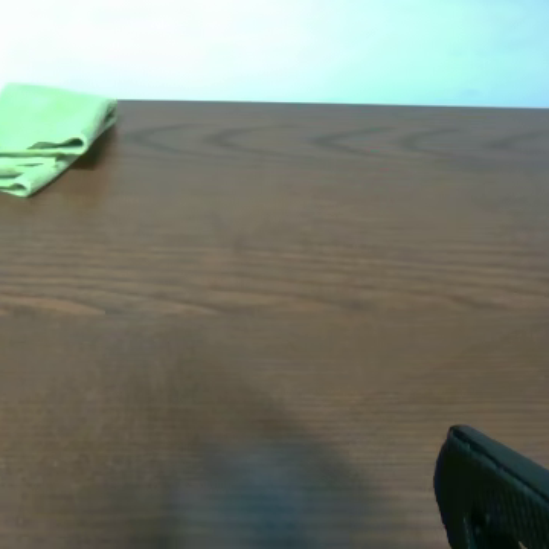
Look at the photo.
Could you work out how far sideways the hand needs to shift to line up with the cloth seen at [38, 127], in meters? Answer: Left by 0.154 m
